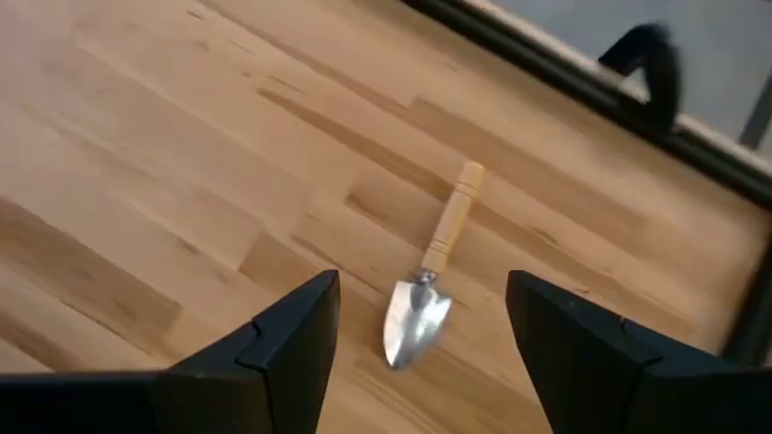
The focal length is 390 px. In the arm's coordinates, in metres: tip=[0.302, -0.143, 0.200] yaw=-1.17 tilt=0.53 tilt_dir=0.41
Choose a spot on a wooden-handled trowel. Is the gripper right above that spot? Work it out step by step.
Wooden-handled trowel: pixel (419, 306)
Going straight down, the gripper lands at: (408, 284)
Error right in the image: about 0.008 m
Error up in the image: about -0.017 m
Image right, in the arm's axes = (cos(yaw), sin(yaw)) = (cos(-1.17), sin(-1.17)) = (0.390, -0.921)
Image up, in the arm's axes = (-sin(yaw), cos(yaw)) = (0.921, 0.390)
Move = error right * image right + error up * image up = 0.008 * (0.390, -0.921) + (-0.017) * (0.921, 0.390) = (-0.013, -0.014) m
New position = tip + move = (0.302, -0.143) + (-0.013, -0.014) = (0.289, -0.157) m
Length of the move = sqrt((-0.013)^2 + (-0.014)^2) = 0.019 m
Lined up (within 0.02 m)? 0.019 < 0.02, so yes
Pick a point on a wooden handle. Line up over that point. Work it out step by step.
Wooden handle: pixel (471, 180)
Going straight down, the gripper lands at: (408, 284)
Error right in the image: about 0.052 m
Error up in the image: about 0.086 m
Image right, in the arm's axes = (cos(yaw), sin(yaw)) = (cos(-1.17), sin(-1.17)) = (0.390, -0.921)
Image up, in the arm's axes = (-sin(yaw), cos(yaw)) = (0.921, 0.390)
Move = error right * image right + error up * image up = 0.052 * (0.390, -0.921) + 0.086 * (0.921, 0.390) = (0.099, -0.014) m
New position = tip + move = (0.302, -0.143) + (0.099, -0.014) = (0.401, -0.157) m
Length of the move = sqrt(0.099^2 + (-0.014)^2) = 0.100 m
Lined up before moving (within 0.02 m)? 0.100 >= 0.02, so no
